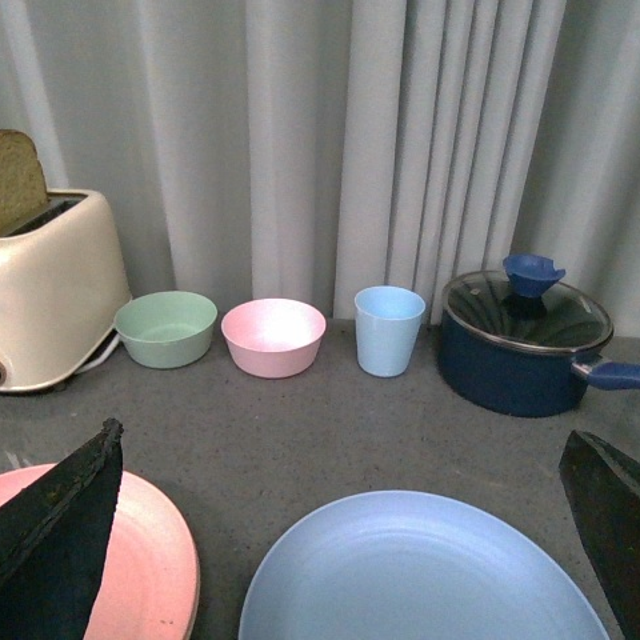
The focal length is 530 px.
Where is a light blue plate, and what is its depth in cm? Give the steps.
Location: (398, 566)
Edge pixels: (260, 565), (558, 565)
Span in the image = 558 − 260 = 298 px
True span ≈ 20.1 cm
Depth = focal length × true span / span in the image = 530 × 20.1 / 298 = 35.7 cm
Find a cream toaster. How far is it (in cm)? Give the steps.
Location: (24, 303)
Edge pixels: (10, 233), (62, 379)
Span in the image = √((62 − 10)² + (379 − 233)²) = 155 px
True span ≈ 15.2 cm
Depth = focal length × true span / span in the image = 530 × 15.2 / 155 = 52.0 cm
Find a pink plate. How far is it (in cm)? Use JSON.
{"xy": [147, 600], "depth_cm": 34.6}
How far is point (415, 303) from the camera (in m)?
0.58
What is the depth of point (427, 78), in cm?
52.0
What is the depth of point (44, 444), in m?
0.49
